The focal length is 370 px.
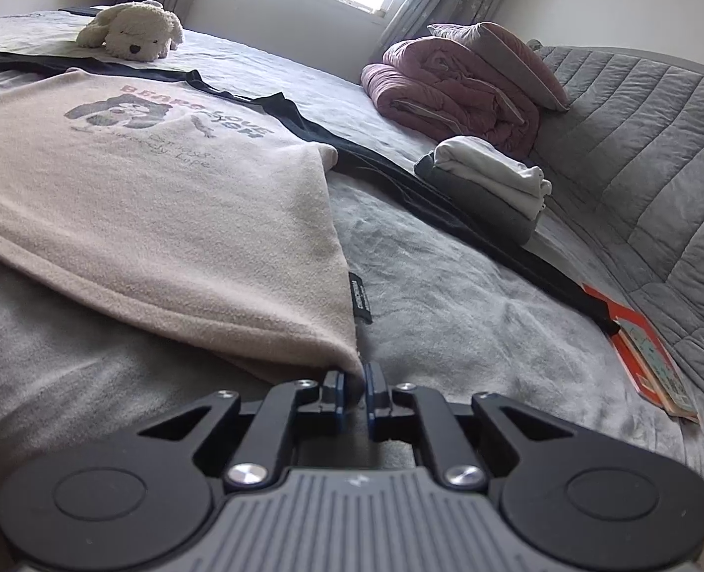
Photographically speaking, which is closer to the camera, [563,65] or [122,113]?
[122,113]

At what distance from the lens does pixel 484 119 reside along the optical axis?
39.12 inches

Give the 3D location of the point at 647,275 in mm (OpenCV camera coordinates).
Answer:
(553, -16, 527)

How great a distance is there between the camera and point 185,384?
4.76 inches

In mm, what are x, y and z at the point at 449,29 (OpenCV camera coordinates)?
(366, -962, 1107)

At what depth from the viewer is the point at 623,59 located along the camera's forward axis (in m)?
0.778

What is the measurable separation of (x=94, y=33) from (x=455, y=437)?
81.2cm

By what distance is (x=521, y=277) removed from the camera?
0.372 m

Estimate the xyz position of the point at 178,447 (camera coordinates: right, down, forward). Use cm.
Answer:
(-3.4, 3.1, 6.1)

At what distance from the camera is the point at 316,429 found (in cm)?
9.3

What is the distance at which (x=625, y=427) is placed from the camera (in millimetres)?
214

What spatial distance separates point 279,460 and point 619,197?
0.889 metres

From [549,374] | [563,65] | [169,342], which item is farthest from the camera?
[563,65]

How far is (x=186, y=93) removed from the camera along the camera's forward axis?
1.303 feet

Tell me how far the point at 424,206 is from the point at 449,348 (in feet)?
0.806

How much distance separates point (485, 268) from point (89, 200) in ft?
1.076

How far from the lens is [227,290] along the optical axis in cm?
14.5

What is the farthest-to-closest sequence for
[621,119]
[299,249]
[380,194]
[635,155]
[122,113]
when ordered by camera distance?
[621,119], [635,155], [380,194], [122,113], [299,249]

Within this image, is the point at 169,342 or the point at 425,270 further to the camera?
the point at 425,270

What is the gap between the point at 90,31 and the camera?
1.433 feet

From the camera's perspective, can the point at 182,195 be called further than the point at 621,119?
No

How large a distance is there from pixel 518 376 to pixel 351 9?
8.876 ft

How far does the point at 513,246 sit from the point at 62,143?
49.1 centimetres
